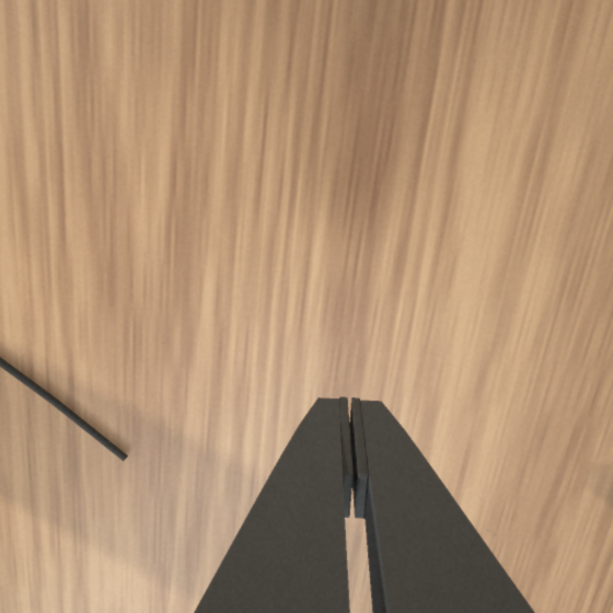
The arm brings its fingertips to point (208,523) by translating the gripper 61 millimeters to the left, 94 millimeters down and 61 millimeters forward.
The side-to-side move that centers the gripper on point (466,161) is 43 millimeters to the right.
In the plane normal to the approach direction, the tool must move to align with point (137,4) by 72 millimeters to the left and 120 millimeters up.
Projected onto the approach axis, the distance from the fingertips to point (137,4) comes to 60 millimeters.
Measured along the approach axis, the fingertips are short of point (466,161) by 60 millimeters.
